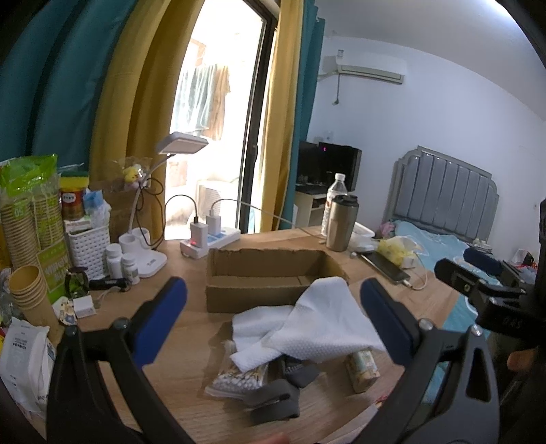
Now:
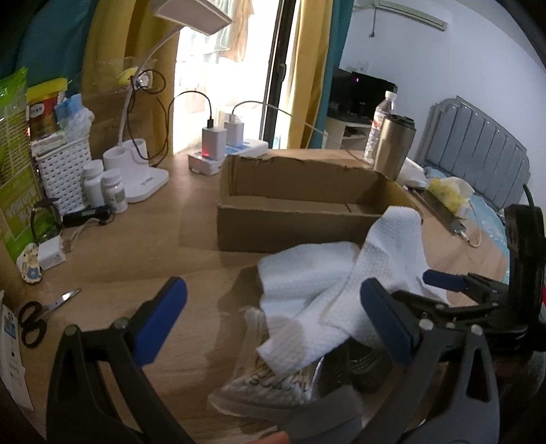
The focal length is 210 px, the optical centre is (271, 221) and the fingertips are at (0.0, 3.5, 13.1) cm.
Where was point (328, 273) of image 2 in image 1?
[270, 321]
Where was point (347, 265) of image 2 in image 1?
[283, 317]
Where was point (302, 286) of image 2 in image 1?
[255, 328]
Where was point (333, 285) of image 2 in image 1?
[274, 327]
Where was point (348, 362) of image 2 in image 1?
[284, 368]
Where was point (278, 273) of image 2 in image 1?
[242, 322]
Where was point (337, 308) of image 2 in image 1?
[274, 338]
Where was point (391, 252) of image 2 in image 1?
[320, 306]
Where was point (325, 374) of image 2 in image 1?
[271, 374]
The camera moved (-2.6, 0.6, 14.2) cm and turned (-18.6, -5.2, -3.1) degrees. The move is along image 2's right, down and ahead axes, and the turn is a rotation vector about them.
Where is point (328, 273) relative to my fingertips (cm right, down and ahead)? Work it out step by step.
In image 1: (270, 321)
Lens distortion: too large to triangulate
Depth by eye ~ 16.7 cm
Right of the camera ~ 4.8 cm
Down from the camera ~ 4.4 cm
Offset = (right, down, depth) - fingertips = (4.8, 4.4, 16.7) - (0.0, 3.5, 13.1) = (4.8, 0.9, 3.6) cm
Between the fingers? no
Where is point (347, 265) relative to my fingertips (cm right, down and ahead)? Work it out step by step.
In image 1: (283, 317)
Lens distortion: too large to triangulate
Depth by eye ~ 17.5 cm
Right of the camera ~ 6.8 cm
Down from the camera ~ 3.9 cm
Offset = (right, down, depth) - fingertips = (6.8, 3.9, 17.5) - (0.0, 3.5, 13.1) = (6.8, 0.4, 4.4) cm
Between the fingers? no
